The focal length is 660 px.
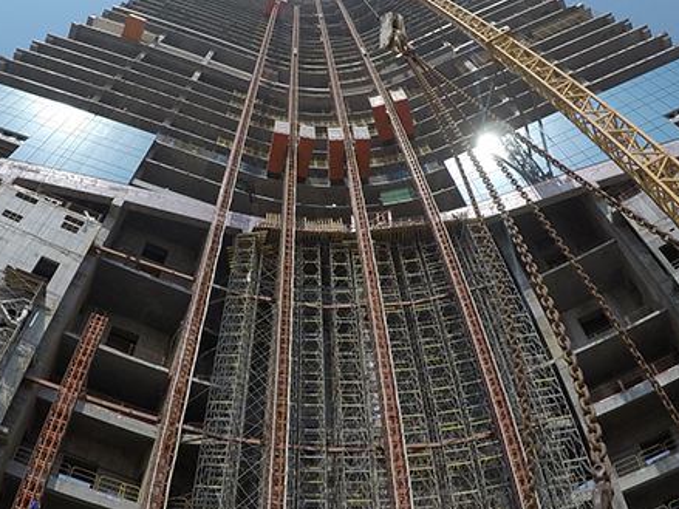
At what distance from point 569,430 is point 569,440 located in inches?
22.8

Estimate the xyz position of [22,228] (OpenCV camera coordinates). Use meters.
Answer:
(-15.81, -1.30, 31.58)

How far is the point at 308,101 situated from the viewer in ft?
193

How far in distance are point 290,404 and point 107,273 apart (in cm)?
1213

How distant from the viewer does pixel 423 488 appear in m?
29.2

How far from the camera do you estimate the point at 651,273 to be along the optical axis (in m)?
33.3

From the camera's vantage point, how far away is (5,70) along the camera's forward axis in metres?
48.4

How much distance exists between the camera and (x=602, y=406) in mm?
30684

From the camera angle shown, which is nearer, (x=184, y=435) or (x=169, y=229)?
(x=184, y=435)

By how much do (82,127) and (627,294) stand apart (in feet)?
114

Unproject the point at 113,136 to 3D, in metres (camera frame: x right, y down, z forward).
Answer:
(-15.05, -7.84, 42.59)

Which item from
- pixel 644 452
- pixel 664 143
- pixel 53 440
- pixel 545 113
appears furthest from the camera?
pixel 545 113

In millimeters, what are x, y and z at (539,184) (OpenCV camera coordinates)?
(11531, -4107, 40000)

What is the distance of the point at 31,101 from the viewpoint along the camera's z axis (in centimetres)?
4431

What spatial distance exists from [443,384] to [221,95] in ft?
109

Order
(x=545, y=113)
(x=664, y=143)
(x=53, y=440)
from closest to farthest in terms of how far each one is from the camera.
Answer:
(x=53, y=440) → (x=664, y=143) → (x=545, y=113)

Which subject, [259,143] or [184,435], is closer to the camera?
[184,435]

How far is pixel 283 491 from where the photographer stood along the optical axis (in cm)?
2662

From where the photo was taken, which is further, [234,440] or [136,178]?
[136,178]

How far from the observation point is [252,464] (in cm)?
2943

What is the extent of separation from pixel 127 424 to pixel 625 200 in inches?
1105

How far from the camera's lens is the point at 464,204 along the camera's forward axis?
137ft

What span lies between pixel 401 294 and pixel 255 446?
1366 cm
